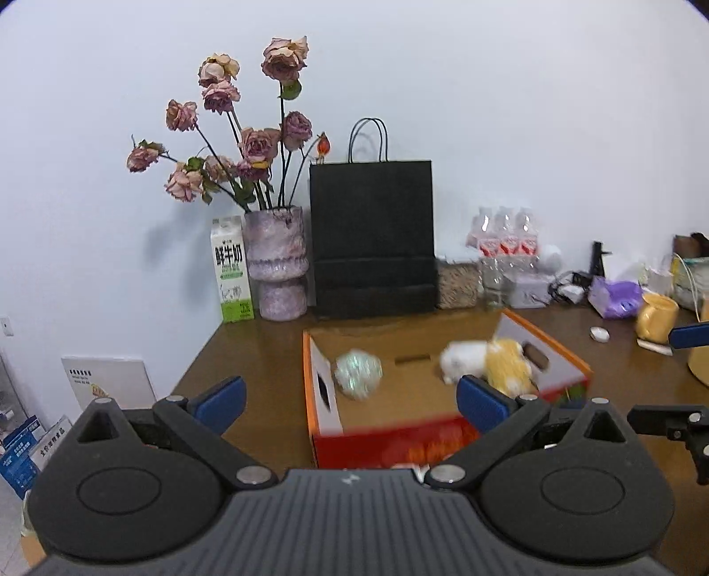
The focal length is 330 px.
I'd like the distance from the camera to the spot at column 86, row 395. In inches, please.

Its depth is about 35.8 inches.

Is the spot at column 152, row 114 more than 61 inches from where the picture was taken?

No.

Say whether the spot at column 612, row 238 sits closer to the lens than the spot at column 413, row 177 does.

No.

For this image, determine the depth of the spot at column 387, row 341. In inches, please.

The spot at column 387, row 341 sits about 20.1 inches away.

